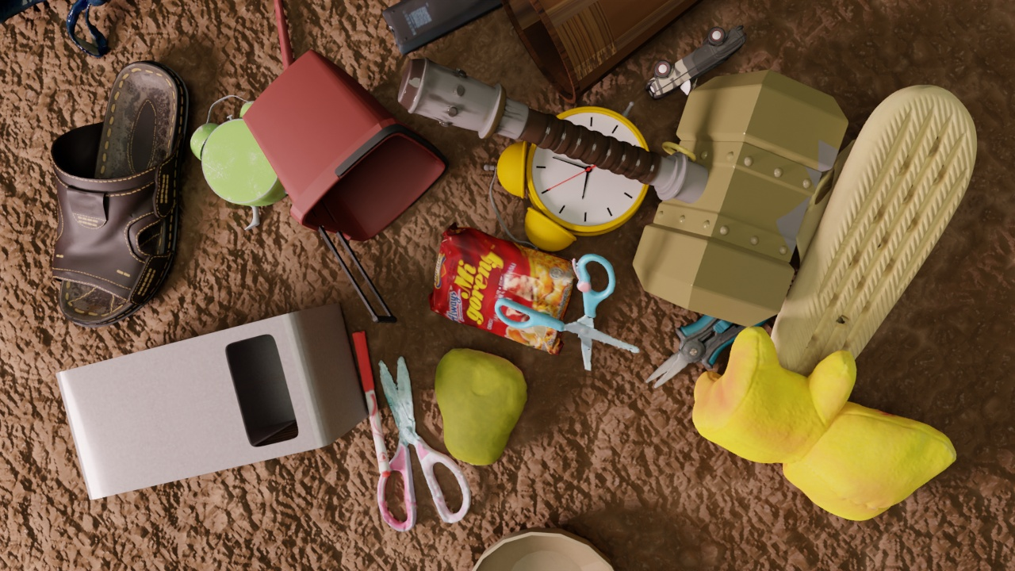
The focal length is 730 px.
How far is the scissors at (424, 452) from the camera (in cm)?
70.4
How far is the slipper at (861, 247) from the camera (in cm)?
61.6
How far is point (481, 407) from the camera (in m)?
0.651
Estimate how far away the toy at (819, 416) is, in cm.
60.1
